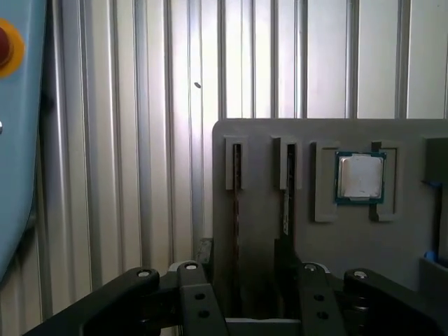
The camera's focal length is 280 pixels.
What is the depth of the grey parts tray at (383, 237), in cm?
21.4
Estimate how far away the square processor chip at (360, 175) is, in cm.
19.8
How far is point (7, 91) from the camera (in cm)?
17.1
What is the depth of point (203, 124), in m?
0.21
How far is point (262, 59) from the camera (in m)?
0.21
